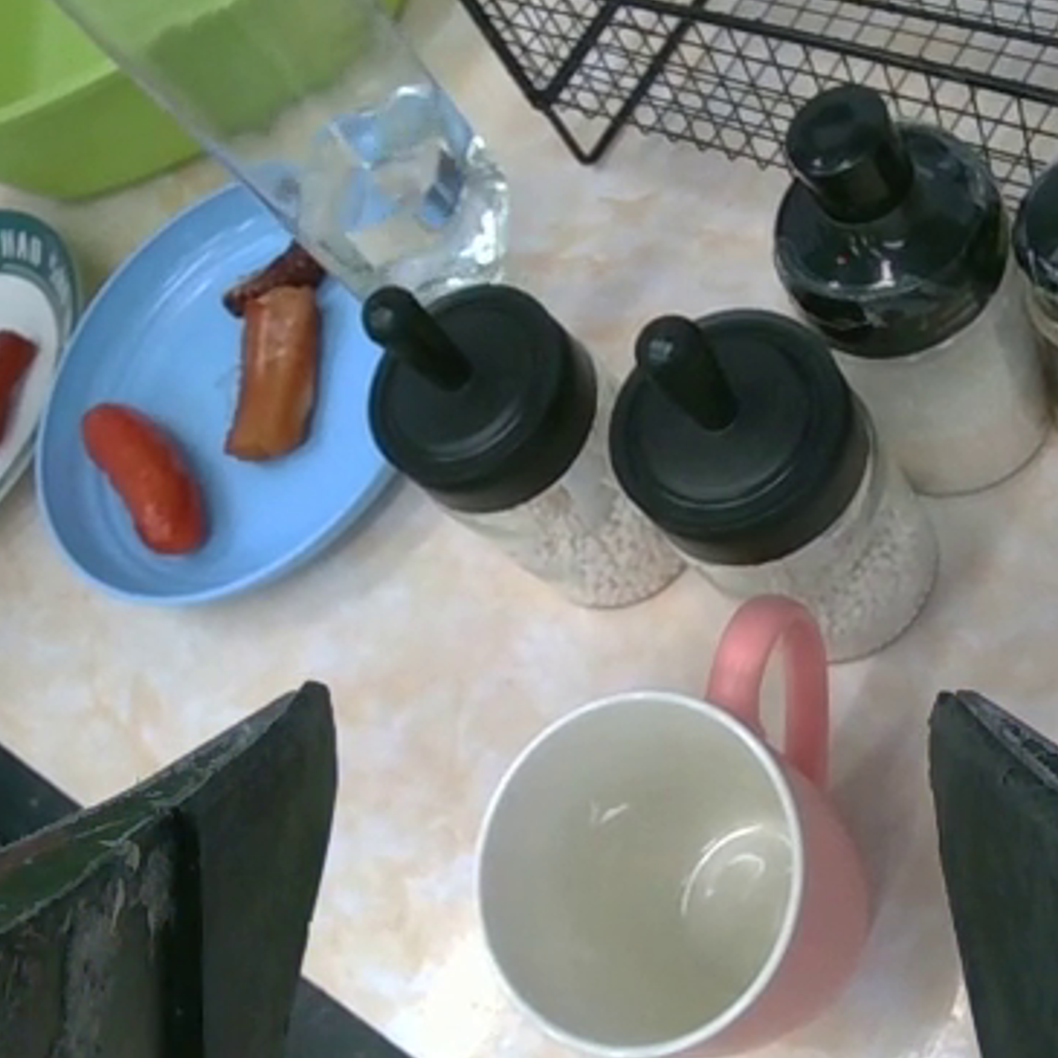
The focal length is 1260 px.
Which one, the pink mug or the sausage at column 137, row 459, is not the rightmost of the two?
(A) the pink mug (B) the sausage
B
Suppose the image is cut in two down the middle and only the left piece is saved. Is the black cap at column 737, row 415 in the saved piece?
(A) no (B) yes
A
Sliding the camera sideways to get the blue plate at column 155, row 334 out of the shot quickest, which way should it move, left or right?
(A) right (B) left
A
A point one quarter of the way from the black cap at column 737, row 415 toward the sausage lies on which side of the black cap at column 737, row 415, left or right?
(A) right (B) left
B
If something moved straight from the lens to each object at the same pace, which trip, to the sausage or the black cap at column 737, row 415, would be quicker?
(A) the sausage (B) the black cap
B
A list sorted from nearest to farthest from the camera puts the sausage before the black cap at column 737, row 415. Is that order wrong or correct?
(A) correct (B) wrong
B
